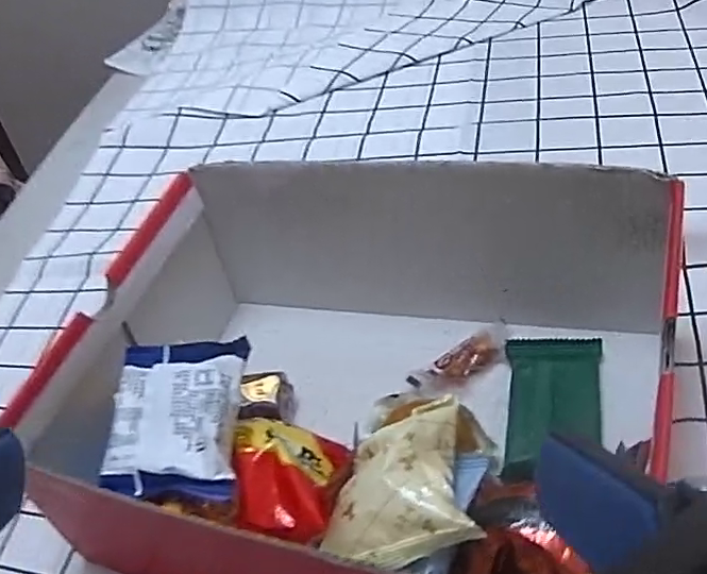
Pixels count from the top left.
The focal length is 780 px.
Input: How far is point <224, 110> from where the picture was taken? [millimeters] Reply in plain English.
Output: The range from the camera to point <224, 110> is 727 mm.
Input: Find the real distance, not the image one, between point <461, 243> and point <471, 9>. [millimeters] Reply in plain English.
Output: The distance from point <461, 243> to point <471, 9> is 449 mm.
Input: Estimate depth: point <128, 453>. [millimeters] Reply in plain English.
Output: The estimated depth of point <128, 453> from the camera is 333 mm.
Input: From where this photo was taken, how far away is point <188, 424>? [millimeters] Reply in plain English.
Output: In this image, the depth of point <188, 424> is roughly 336 mm.
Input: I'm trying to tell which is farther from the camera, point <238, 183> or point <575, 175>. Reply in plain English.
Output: In this photo, of point <238, 183> and point <575, 175>, the more distant one is point <238, 183>.
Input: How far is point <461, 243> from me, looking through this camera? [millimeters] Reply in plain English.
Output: The distance from the camera to point <461, 243> is 433 mm.
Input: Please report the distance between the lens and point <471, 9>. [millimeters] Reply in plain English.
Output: Measured from the camera, point <471, 9> is 789 mm away.
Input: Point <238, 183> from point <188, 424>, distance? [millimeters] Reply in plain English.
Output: Measured in 3D, the distance from point <238, 183> to point <188, 424> is 171 mm.
